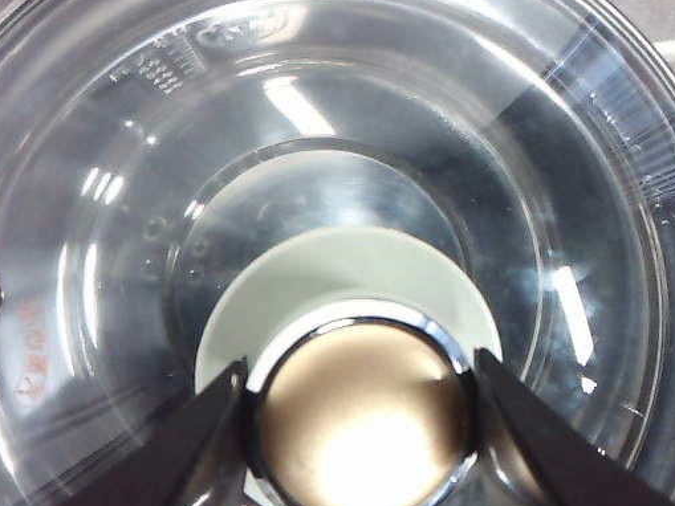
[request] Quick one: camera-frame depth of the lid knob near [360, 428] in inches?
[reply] 4
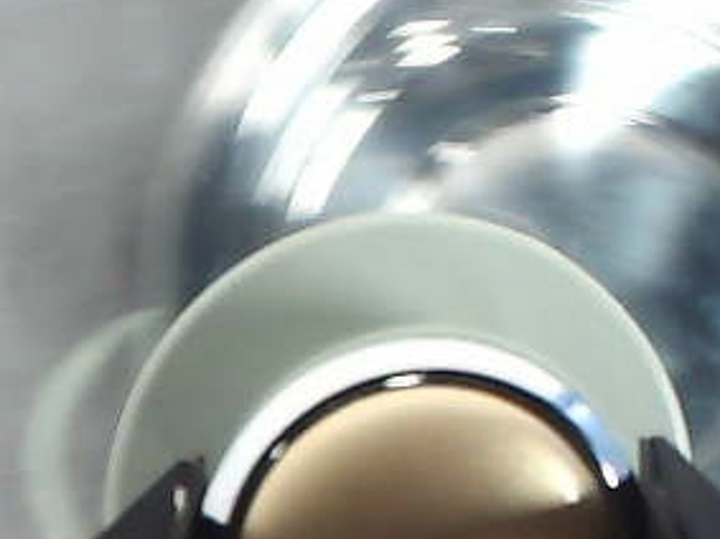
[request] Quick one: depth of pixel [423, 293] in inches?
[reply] 5
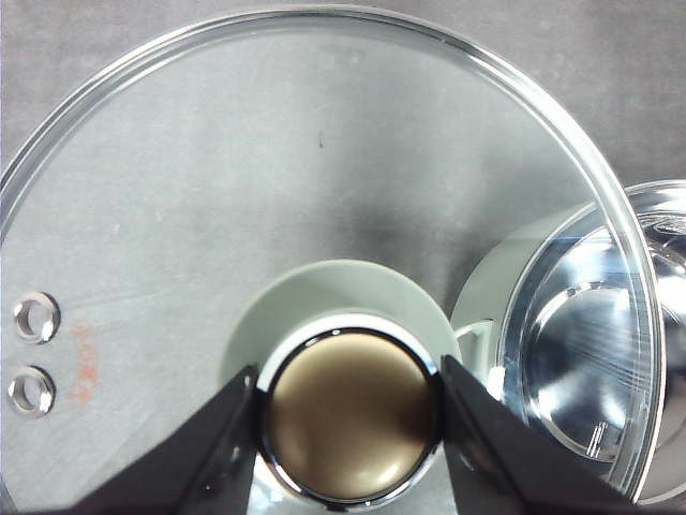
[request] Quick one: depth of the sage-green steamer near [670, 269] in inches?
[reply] 14
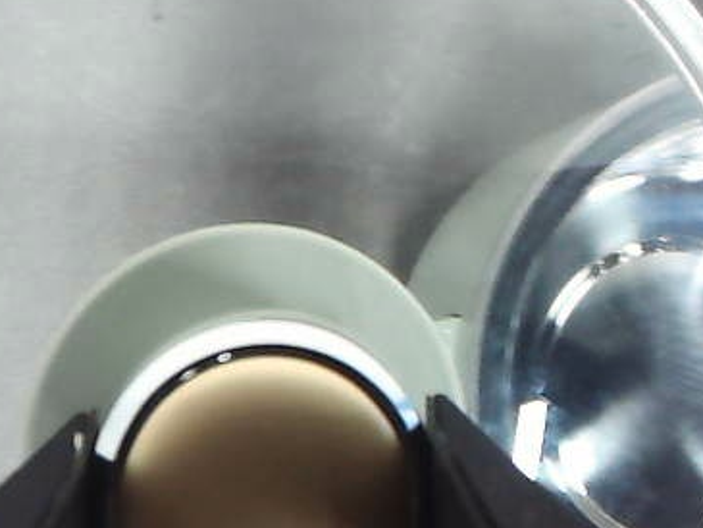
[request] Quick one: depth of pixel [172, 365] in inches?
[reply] 4
